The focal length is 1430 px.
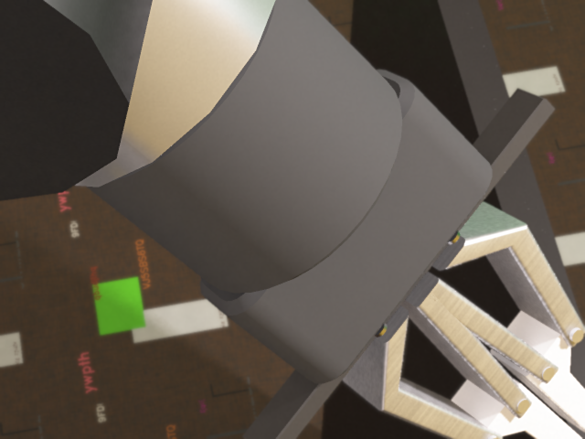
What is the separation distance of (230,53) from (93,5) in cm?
5.8

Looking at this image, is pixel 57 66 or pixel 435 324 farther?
pixel 435 324

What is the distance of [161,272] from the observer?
1856mm

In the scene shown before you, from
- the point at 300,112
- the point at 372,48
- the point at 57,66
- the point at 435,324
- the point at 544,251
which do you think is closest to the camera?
the point at 57,66

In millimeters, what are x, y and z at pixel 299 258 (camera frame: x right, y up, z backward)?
(2, -10, -363)

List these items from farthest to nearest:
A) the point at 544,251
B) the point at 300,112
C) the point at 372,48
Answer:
1. the point at 372,48
2. the point at 544,251
3. the point at 300,112

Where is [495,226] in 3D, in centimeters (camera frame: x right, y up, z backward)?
(6.0, -0.2, -42.4)

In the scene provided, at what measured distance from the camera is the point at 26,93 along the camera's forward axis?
294mm

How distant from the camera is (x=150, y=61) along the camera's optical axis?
1.042 ft

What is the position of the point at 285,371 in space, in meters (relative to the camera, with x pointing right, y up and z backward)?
(-0.009, -0.191, -1.791)

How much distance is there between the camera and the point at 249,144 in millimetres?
341

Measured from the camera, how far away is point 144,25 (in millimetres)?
300

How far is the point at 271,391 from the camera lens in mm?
1779

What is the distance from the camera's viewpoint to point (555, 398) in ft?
1.496

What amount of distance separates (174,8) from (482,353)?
6.51 inches

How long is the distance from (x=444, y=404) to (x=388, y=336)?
0.041 m

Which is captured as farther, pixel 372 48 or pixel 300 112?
pixel 372 48

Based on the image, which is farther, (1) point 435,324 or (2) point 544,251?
(2) point 544,251

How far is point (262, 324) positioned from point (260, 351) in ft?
4.671

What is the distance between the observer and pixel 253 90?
1.105ft

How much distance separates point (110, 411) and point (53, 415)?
7.0cm

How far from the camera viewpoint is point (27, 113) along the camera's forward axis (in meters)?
0.301
